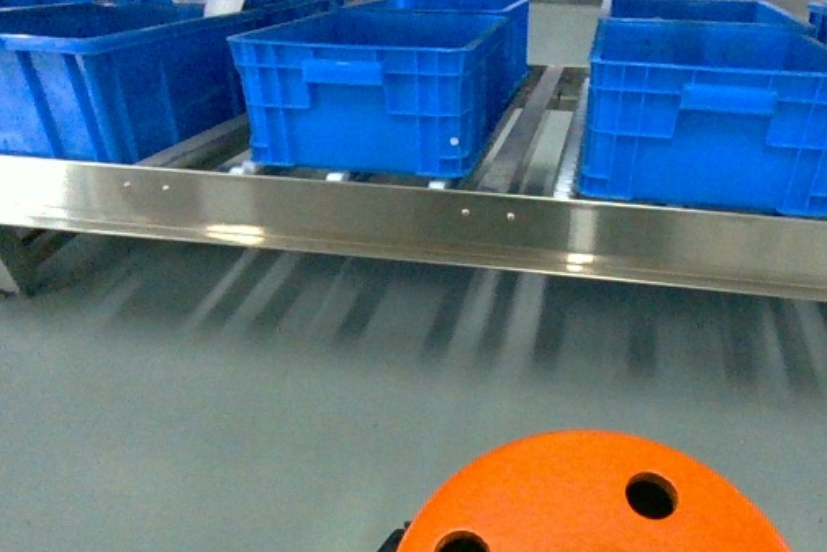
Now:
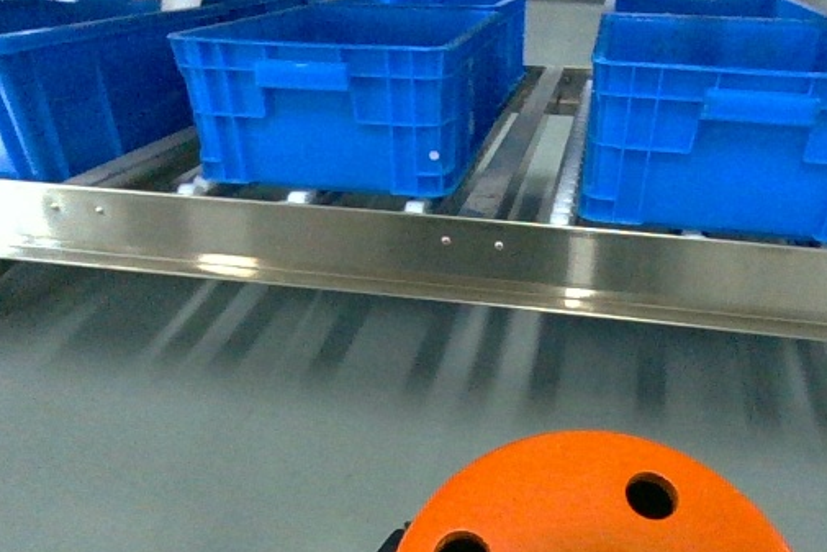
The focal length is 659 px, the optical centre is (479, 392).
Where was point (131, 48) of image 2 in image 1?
[187, 48]
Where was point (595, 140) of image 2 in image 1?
[591, 127]
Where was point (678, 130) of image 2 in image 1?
[661, 118]
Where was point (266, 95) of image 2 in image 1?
[310, 89]
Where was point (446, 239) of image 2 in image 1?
[465, 211]
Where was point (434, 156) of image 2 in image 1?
[454, 142]
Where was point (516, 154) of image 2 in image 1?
[523, 142]
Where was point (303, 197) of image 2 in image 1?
[340, 177]
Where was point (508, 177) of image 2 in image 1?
[517, 160]
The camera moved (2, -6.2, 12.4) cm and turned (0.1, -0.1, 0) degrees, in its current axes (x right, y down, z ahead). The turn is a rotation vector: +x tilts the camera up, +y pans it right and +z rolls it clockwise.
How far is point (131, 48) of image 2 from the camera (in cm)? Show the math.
In image 1: (187, 48)
Lens distortion: small
Without the rotation = (187, 48) rotated by (-0.1, 0.1, 0) degrees = (189, 50)
Disparity in x = 189 - 131 = 58 px
Pixels from centre = 189 - 479 = -290 px
Depth = (focal length * move right - pixels from centre * move ahead) / disparity = (659 * 2 - (-290) * 12.4) / 58 = (1318 - (-3596)) / 58 = 4914 / 58 = 84.7 cm
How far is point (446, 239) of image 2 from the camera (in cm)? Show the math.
In image 1: (465, 211)
Lens distortion: small
Without the rotation = (465, 211) rotated by (-0.1, 0.1, 0) degrees = (466, 212)
Disparity in y = 212 - 239 = -27 px
Pixels from centre = 212 - 392 = -180 px
Depth = (focal length * move down - pixels from centre * move ahead) / disparity = (659 * (-6.2) - (-180) * 12.4) / (-27) = (-4085.8 - (-2232)) / (-27) = -1853.8 / (-27) = 68.7 cm
